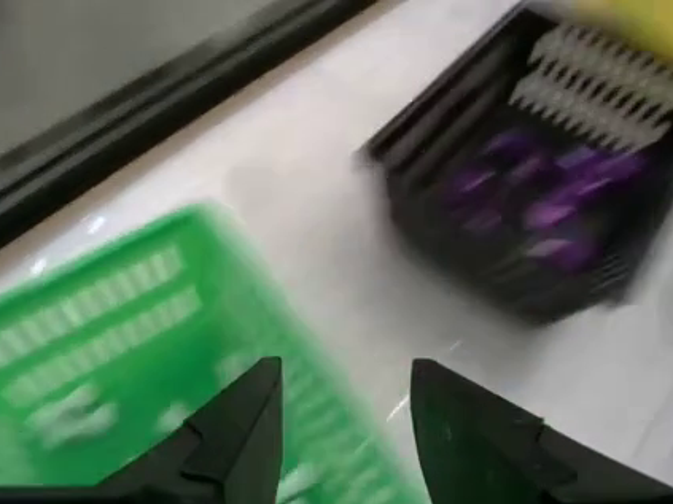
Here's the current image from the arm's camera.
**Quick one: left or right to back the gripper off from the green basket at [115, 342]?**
right

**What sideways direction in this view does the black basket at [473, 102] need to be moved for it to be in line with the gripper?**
left

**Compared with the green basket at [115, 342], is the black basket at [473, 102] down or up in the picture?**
up

